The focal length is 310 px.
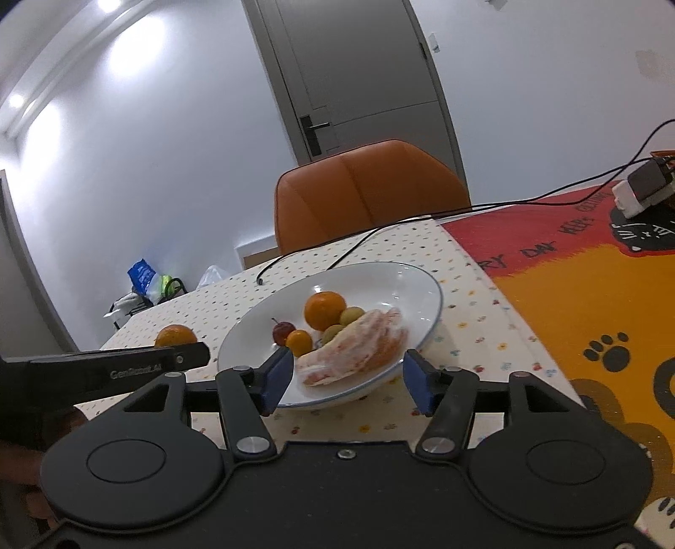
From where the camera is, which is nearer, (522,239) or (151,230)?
(522,239)

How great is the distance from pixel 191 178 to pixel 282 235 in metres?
1.387

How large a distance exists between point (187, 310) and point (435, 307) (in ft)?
1.512

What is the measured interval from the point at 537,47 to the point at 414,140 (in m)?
1.017

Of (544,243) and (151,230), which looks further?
(151,230)

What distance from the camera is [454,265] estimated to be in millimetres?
360

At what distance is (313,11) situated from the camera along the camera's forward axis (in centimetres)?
127.8

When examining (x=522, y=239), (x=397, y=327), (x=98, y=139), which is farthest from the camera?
(x=98, y=139)

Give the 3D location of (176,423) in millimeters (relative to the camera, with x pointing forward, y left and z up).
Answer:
(59, 39, -33)

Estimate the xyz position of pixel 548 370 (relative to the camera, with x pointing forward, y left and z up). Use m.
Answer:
(0.176, -0.137, -0.062)

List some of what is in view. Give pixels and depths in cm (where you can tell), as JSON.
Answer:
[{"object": "white adapter", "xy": [641, 190]}, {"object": "plate", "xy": [418, 281], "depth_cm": 29.1}, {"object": "small yellow fruit", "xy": [300, 341], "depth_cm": 28.1}]

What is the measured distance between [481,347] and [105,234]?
2423mm

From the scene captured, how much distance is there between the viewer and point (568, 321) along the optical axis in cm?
21.7

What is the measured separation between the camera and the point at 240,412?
2.70 inches

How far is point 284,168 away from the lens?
1.658 meters

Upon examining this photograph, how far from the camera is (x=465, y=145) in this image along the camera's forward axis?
149.0 centimetres

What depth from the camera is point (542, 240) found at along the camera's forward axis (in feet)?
1.170

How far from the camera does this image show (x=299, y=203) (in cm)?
67.2
